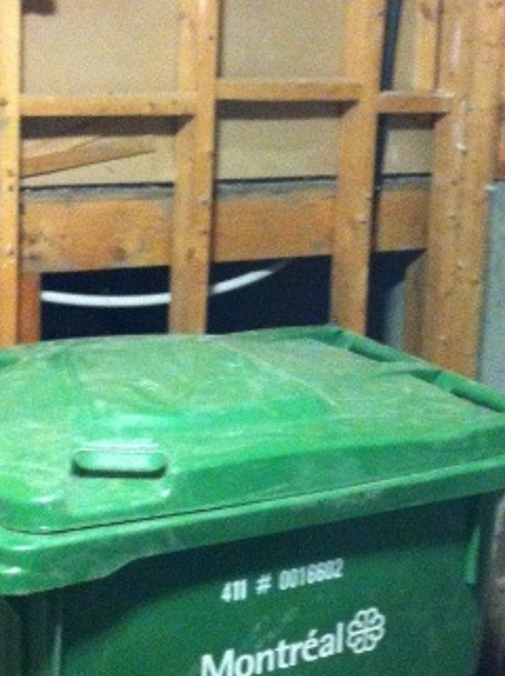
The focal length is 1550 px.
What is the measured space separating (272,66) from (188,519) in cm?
173

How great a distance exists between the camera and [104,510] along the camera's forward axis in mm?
1926

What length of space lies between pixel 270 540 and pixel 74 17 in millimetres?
1512

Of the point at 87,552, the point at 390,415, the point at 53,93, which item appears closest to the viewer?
the point at 87,552

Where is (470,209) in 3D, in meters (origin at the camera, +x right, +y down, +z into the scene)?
(0.52, -0.31, 3.66)

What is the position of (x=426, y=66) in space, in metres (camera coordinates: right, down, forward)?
(0.41, -0.65, 3.66)

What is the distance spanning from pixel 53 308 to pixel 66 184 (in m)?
0.97

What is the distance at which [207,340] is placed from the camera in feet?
8.62

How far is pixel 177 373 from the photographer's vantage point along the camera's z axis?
2.36m

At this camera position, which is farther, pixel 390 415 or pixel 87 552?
pixel 390 415

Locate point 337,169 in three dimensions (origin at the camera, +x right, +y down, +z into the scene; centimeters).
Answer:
(20, -39, 360)

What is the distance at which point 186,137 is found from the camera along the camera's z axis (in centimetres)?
335

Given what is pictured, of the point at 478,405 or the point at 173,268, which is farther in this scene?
the point at 173,268

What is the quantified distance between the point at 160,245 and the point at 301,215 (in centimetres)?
36

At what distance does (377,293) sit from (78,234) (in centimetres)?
99

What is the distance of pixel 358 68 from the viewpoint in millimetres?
3515

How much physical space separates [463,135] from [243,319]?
947 millimetres

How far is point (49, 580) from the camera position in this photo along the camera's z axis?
6.21ft

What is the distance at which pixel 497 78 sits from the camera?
11.7 feet

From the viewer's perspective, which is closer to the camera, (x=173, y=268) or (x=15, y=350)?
(x=15, y=350)

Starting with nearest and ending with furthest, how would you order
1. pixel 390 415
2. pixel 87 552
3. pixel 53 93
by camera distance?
1. pixel 87 552
2. pixel 390 415
3. pixel 53 93

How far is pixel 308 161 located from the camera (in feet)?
11.7

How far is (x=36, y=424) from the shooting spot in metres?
2.16
